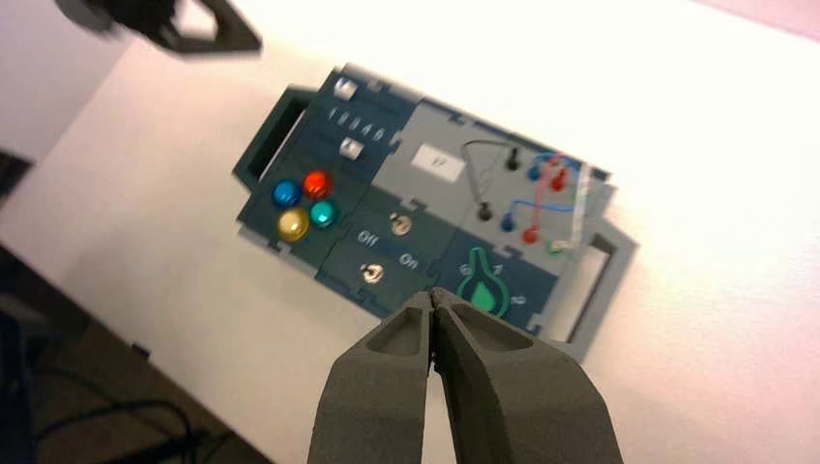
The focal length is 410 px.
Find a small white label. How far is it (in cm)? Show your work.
Pixel: (434, 159)
Opposite edges: (416, 152), (459, 173)
Apparent span = √((459 - 416)² + (173 - 152)²) = 48 px
True span ≈ 4.7 cm
Depth = focal length × true span / apparent span = 410 × 4.7 / 48 = 40.1 cm
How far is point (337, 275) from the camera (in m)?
0.384
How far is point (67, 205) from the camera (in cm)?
57.0
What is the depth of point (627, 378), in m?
0.403
